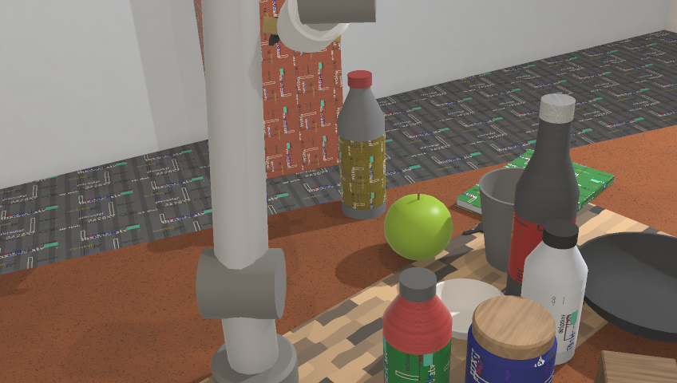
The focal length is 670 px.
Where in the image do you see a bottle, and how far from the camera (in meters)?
(362, 150), 0.839 meters

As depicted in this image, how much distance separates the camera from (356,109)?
0.823m

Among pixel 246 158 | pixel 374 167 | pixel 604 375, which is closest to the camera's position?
pixel 246 158

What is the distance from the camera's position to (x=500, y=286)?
749mm

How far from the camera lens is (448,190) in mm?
946

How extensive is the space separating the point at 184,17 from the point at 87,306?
7.477 feet

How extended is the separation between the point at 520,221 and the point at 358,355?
206 millimetres

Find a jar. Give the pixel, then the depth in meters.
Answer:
(511, 342), 0.529 meters

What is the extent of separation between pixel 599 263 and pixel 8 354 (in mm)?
635

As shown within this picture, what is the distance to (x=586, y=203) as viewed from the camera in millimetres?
891

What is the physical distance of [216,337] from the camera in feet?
2.290

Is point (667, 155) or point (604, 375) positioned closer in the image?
point (604, 375)

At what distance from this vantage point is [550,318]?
0.552 metres

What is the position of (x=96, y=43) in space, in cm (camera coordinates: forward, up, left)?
(271.0, 59.6, 97.5)

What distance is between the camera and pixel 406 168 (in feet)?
9.079

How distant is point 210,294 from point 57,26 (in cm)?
240.3

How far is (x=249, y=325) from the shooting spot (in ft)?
1.874

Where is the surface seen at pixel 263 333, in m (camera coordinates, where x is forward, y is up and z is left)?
(0.582, -0.123, 0.065)

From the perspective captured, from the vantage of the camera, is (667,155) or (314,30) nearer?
(314,30)
